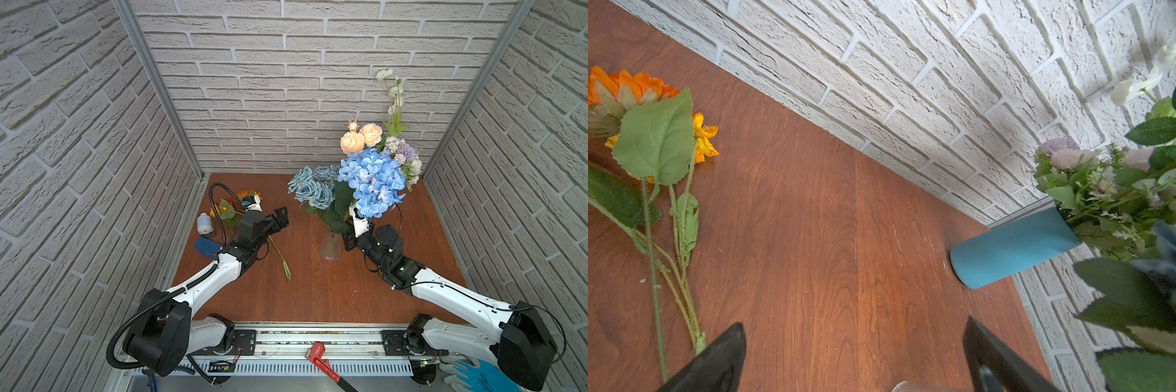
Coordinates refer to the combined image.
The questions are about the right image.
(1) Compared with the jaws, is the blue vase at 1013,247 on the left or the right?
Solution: Right.
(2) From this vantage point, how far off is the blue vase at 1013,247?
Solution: 0.420 metres.
